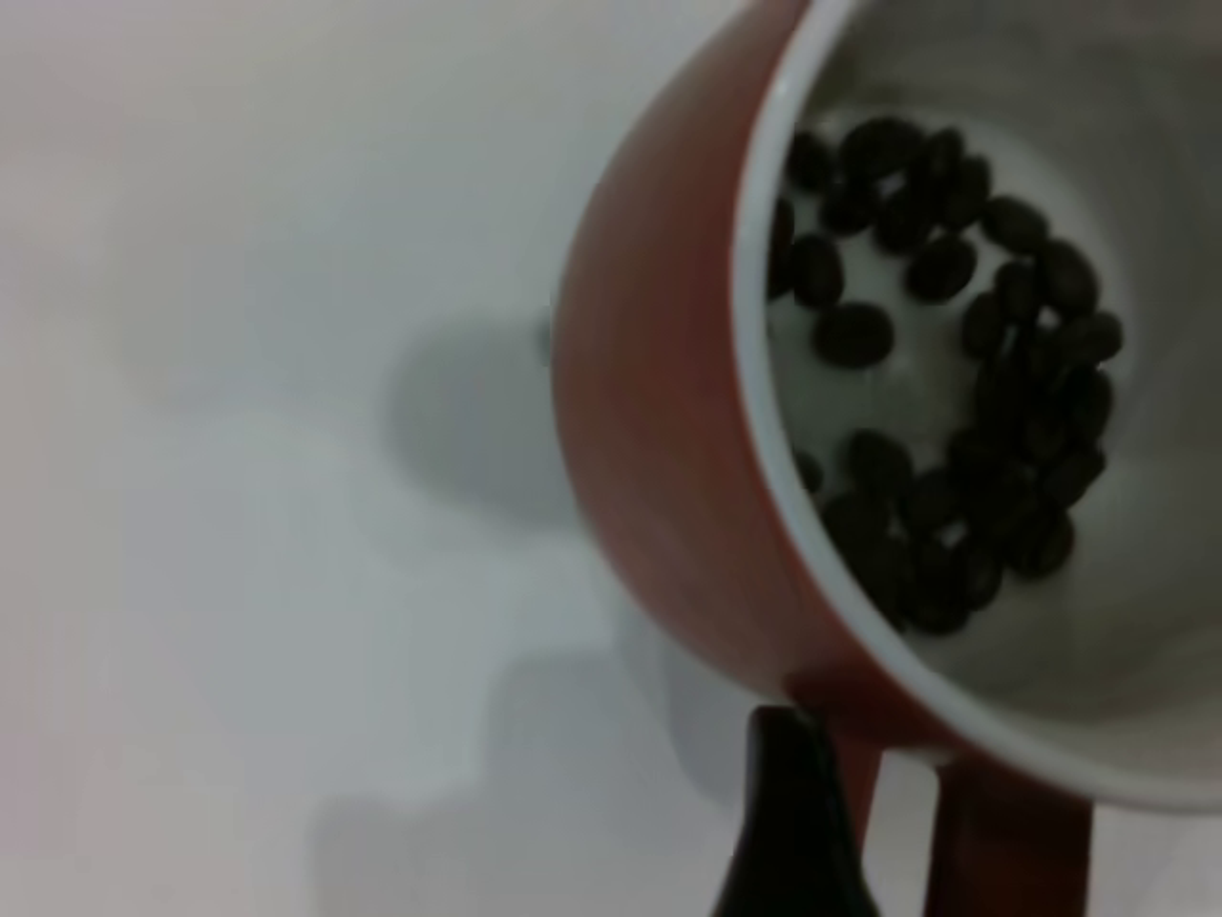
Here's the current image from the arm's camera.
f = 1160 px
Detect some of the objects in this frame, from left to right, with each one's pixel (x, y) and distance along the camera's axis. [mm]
- coffee bean: [848, 335]; 174 mm
- coffee bean: [856, 522]; 174 mm
- coffee bean: [879, 465]; 175 mm
- coffee bean: [932, 503]; 176 mm
- coffee bean: [944, 266]; 175 mm
- coffee bean: [984, 329]; 177 mm
- coffee bean: [1012, 224]; 176 mm
- coffee bean: [1016, 293]; 176 mm
- coffee bean: [1068, 281]; 176 mm
- coffee bean: [1074, 474]; 175 mm
- coffee bean: [1085, 398]; 177 mm
- coffee bean: [1089, 341]; 176 mm

